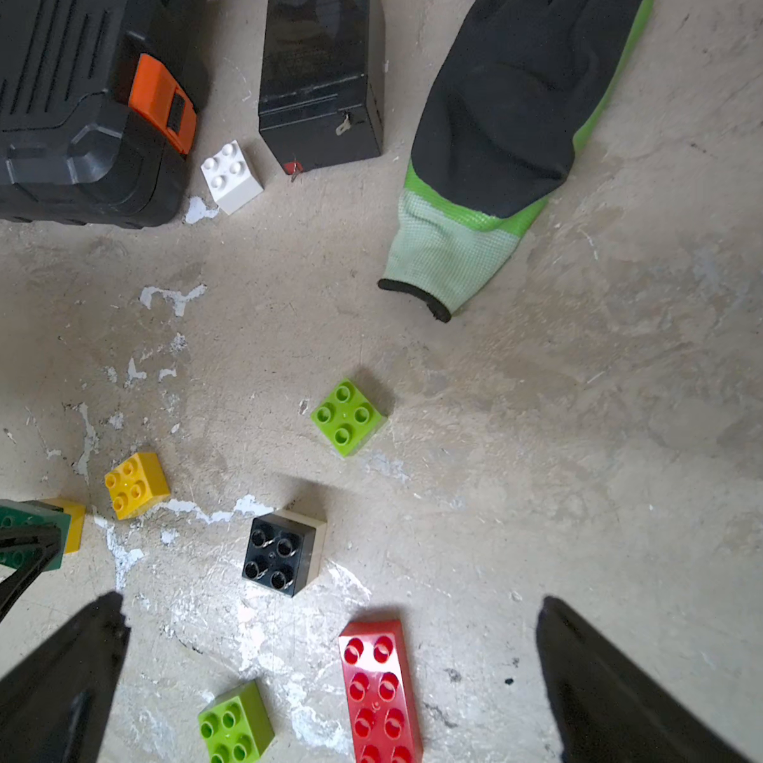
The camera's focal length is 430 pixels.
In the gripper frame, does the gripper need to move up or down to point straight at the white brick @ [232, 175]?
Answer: up
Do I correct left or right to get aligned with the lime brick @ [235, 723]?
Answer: left
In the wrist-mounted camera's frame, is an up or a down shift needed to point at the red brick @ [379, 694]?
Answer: down
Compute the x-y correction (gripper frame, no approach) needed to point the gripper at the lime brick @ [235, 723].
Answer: left by 4.9 cm, down by 18.3 cm
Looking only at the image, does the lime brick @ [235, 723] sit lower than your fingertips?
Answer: yes
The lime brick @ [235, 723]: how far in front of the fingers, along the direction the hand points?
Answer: 7.3 cm
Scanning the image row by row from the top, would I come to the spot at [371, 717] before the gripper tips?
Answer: no
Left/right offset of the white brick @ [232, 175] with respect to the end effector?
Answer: left by 6.4 cm
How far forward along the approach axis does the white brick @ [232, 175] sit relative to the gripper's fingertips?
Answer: 26.5 cm
